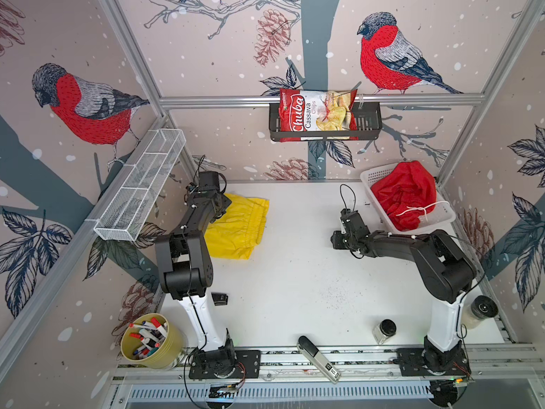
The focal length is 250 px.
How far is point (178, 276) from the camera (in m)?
0.522
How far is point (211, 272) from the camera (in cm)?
57.9
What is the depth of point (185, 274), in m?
0.523
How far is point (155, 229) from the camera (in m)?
0.958
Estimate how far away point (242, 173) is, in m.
1.264
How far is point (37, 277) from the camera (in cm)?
54.0
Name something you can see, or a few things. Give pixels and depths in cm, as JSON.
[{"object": "small black box", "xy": [221, 299], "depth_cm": 84.3}]
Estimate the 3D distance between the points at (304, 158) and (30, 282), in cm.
95.6
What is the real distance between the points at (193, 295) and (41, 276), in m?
0.325
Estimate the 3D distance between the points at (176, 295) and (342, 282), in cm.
56.1
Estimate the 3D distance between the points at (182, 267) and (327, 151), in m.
0.834
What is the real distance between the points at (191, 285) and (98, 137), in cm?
52.7
